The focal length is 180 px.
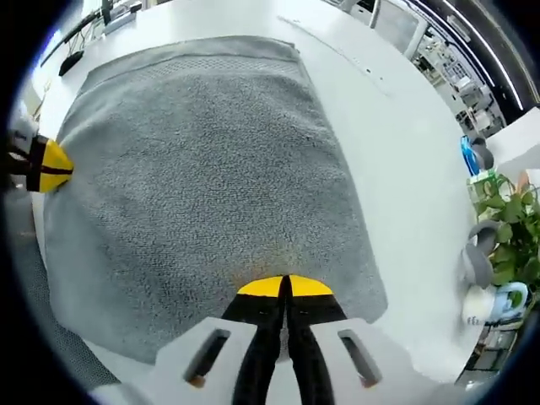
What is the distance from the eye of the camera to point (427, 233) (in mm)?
172

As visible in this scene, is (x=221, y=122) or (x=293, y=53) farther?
(x=293, y=53)

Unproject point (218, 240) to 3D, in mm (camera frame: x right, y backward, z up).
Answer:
(-40, -109, -29)

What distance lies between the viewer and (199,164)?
0.118 meters

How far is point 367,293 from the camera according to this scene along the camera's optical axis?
124mm

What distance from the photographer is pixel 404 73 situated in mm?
328

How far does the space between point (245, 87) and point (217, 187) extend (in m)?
0.103

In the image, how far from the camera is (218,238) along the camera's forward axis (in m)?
0.110

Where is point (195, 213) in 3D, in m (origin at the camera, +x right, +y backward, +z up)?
(-0.056, -0.110, -0.011)

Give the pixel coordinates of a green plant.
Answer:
[518, 219]

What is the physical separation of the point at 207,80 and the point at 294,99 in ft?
0.292

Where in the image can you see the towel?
(202, 169)

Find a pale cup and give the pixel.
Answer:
[498,305]

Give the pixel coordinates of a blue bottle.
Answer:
(471, 156)

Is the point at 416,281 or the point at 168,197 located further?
the point at 416,281

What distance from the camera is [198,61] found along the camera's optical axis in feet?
0.472

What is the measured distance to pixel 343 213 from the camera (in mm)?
137

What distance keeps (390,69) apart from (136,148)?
0.512m

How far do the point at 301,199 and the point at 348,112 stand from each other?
12.8 cm

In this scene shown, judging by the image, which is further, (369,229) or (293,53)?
(293,53)

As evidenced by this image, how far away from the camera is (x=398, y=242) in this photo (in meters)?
0.154
